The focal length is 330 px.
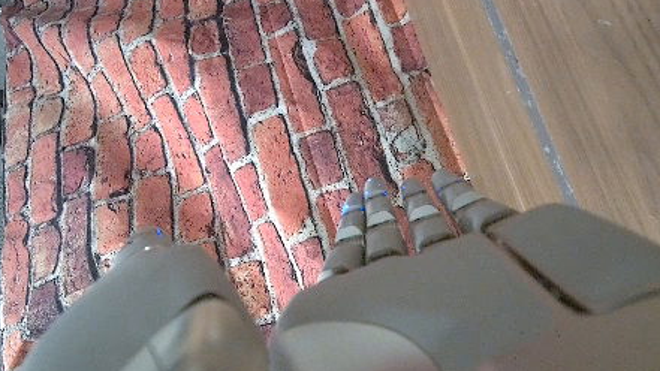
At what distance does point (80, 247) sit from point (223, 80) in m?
0.364

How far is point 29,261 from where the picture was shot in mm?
601

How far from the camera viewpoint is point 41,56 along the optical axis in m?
0.753

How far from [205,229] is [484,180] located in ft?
1.511

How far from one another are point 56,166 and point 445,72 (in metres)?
0.732

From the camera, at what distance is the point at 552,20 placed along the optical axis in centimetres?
21.2

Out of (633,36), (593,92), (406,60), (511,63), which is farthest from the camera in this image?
(406,60)

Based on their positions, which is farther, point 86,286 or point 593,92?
point 86,286

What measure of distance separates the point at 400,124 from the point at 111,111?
0.598 meters

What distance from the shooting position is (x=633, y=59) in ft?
0.536

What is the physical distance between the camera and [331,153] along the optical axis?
53.5cm

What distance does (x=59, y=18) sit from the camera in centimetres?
74.5

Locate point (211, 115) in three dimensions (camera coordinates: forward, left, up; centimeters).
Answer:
(58.1, 20.7, 11.2)

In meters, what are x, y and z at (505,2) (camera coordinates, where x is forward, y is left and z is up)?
(0.259, -0.138, 0.132)

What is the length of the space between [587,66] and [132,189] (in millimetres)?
673

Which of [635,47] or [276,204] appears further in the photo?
[276,204]

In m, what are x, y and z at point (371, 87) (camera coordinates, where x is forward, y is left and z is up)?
(0.560, -0.071, 0.153)

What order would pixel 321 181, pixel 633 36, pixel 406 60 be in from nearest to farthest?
pixel 633 36 < pixel 321 181 < pixel 406 60

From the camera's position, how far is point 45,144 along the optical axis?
2.218ft

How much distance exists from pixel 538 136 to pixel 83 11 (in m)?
0.928

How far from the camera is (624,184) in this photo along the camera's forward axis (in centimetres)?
19.8

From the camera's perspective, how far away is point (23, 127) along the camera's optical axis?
2.321 feet

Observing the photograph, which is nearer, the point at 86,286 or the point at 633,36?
the point at 633,36
